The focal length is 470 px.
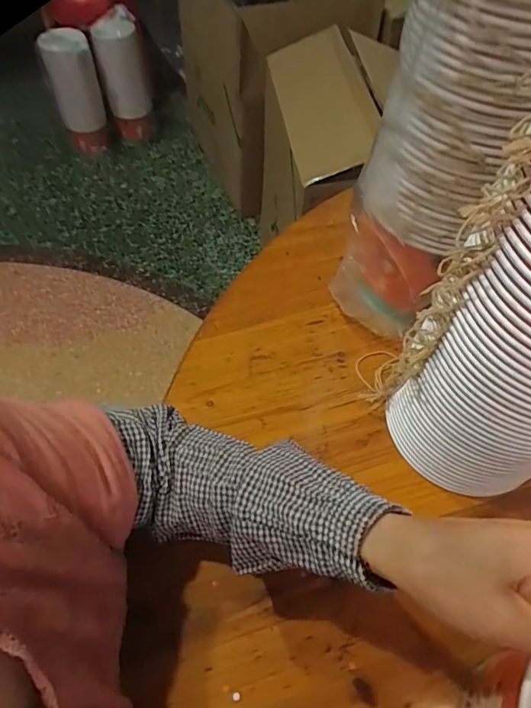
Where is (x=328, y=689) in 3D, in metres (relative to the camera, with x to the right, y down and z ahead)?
(0.050, 0.265, 0.375)

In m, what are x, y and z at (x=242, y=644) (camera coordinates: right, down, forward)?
(-0.019, 0.239, 0.390)

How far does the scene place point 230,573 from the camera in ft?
1.37

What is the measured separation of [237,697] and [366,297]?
1.373ft

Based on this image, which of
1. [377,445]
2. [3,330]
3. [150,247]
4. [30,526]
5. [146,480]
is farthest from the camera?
[150,247]

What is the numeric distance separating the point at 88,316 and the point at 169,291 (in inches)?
10.39

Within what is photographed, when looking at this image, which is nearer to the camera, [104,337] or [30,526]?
[30,526]

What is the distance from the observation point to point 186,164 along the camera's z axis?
6.206 ft

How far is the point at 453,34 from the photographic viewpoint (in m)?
0.33

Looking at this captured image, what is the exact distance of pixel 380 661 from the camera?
38.7cm

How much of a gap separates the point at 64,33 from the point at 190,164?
0.73 m

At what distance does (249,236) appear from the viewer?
5.800 feet

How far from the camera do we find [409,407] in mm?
451

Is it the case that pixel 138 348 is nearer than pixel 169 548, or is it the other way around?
pixel 169 548

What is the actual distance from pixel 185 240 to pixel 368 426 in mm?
1322

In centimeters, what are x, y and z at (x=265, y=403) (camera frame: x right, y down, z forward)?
(0.0, 5.4, 51.6)

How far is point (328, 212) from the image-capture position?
704 mm

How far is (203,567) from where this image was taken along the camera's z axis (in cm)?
41.8

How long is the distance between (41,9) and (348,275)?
4.469ft

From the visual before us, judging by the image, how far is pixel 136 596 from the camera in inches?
15.79

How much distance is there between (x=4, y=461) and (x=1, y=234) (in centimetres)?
155.6

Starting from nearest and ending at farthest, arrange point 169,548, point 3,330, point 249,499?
point 249,499 → point 169,548 → point 3,330

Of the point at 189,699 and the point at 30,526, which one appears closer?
the point at 30,526
